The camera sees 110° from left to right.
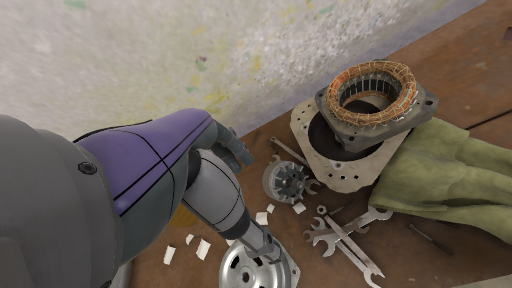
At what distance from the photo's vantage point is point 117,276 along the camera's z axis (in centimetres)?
43.3

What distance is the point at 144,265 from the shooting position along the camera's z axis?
413 mm

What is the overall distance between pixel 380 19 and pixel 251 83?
0.267 meters

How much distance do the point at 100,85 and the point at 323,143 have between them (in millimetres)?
408

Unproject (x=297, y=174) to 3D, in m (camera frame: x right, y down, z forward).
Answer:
(0.071, 0.052, 0.307)

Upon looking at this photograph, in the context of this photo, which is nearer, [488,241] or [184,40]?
[488,241]

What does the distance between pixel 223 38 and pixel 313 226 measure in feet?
1.107

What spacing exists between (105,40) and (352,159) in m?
0.422

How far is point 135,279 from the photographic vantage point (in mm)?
408

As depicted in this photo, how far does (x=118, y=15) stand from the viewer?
0.246 meters

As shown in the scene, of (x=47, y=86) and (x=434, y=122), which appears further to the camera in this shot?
(x=47, y=86)

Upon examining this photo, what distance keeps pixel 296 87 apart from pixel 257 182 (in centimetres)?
23.3

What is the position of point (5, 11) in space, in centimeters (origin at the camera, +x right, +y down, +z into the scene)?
(-30.3, -16.0, 21.9)

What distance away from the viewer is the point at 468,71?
0.283 meters

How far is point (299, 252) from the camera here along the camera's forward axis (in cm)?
28.1

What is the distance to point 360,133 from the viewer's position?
235mm

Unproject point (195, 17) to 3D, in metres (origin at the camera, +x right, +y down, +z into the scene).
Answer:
(-0.090, -0.188, 0.268)

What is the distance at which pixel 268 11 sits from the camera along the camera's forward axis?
284 mm

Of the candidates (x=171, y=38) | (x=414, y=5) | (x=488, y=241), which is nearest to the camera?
(x=488, y=241)

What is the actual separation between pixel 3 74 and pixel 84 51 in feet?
0.405

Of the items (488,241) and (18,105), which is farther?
(18,105)

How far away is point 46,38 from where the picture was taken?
9.73 inches

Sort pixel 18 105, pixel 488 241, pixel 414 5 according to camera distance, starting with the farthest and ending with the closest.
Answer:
pixel 414 5 > pixel 18 105 > pixel 488 241
